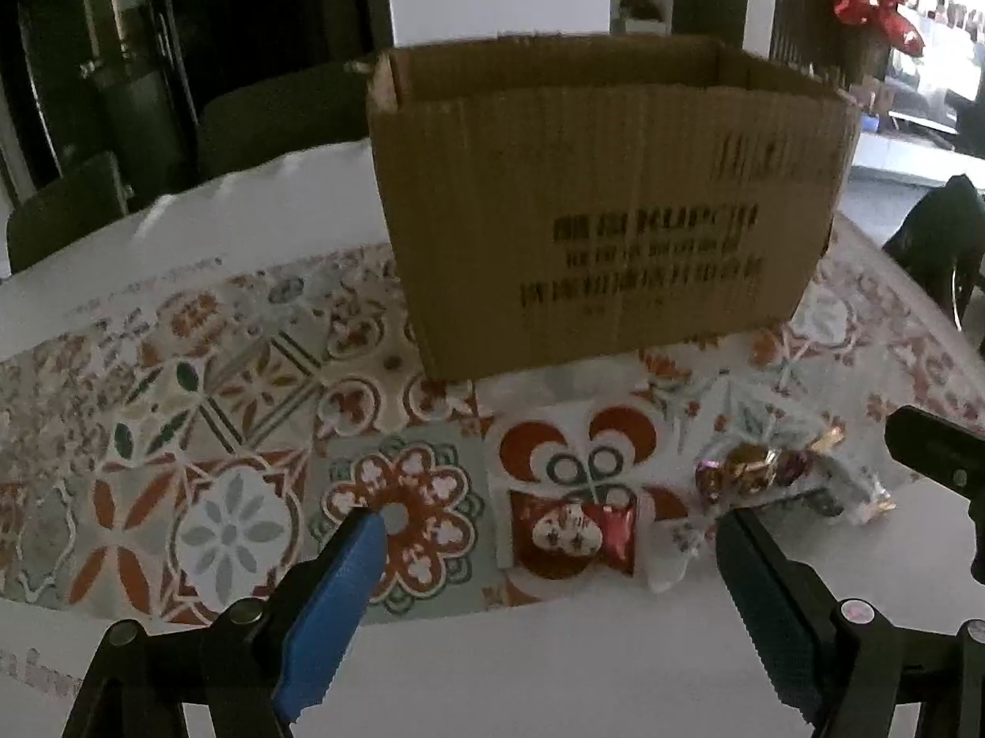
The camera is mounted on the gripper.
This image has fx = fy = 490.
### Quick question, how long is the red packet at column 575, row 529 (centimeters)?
My estimate is 4.9 cm.

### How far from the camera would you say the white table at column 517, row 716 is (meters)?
Approximately 0.148 m.

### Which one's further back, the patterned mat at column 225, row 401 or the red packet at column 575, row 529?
The patterned mat lies farther out.

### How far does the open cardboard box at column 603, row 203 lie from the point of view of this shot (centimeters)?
About 19.0 cm from the camera.

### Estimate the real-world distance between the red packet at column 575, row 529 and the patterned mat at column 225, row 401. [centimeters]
I get 22.4 cm.

